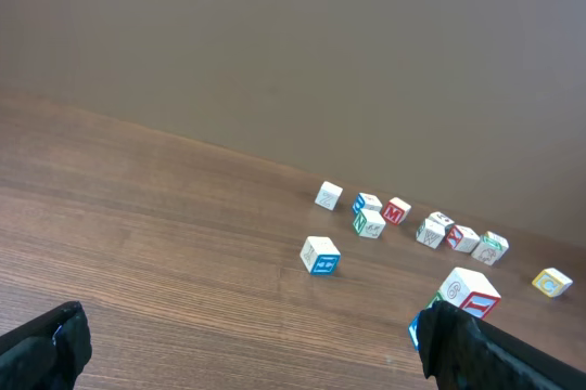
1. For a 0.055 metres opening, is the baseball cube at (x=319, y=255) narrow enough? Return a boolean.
True
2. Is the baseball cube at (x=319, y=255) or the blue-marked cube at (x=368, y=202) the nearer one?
The baseball cube.
